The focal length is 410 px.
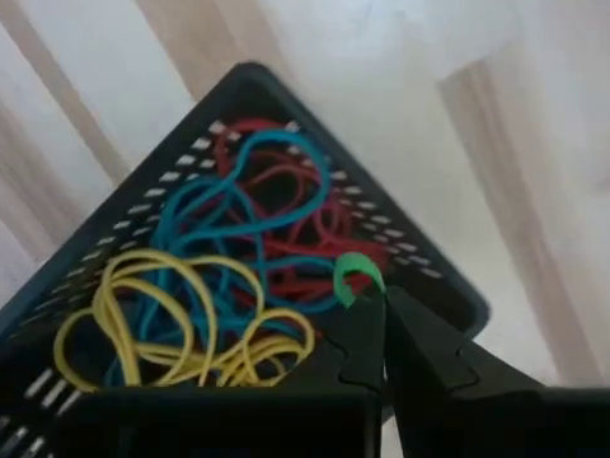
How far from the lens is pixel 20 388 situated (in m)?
0.163

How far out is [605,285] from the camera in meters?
0.199

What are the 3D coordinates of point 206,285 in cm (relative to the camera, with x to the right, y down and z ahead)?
(-3.8, 2.2, 16.5)

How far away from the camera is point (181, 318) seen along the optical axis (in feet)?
0.535

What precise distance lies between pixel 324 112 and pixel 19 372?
15.3cm

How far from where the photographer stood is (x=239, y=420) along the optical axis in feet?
0.120

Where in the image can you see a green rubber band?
(352, 277)

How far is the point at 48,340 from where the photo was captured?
171 millimetres

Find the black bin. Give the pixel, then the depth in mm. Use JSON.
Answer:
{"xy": [126, 242], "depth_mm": 158}

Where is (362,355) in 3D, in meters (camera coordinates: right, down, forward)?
(0.010, 0.021, 0.068)

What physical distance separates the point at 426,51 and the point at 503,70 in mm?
36

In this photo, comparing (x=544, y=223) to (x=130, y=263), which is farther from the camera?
(x=544, y=223)

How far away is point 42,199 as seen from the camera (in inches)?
6.71

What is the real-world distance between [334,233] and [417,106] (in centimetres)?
6.5

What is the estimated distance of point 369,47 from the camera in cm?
16.5

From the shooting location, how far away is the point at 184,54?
6.36 inches

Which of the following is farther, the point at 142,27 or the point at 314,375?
the point at 142,27

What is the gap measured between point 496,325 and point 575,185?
0.078 metres

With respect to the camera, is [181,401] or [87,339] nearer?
[181,401]
